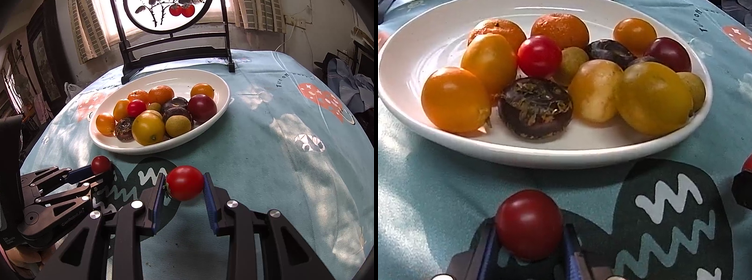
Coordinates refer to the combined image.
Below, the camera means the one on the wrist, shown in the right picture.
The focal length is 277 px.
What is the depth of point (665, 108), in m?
0.120
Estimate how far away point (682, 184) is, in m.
0.140
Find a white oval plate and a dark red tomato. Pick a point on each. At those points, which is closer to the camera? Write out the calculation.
White oval plate: pixel (420, 56), depth: about 20.9 cm
Dark red tomato: pixel (529, 231), depth: about 10.6 cm
Compare the depths: 10.6 < 20.9
Answer: dark red tomato
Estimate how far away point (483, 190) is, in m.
0.142
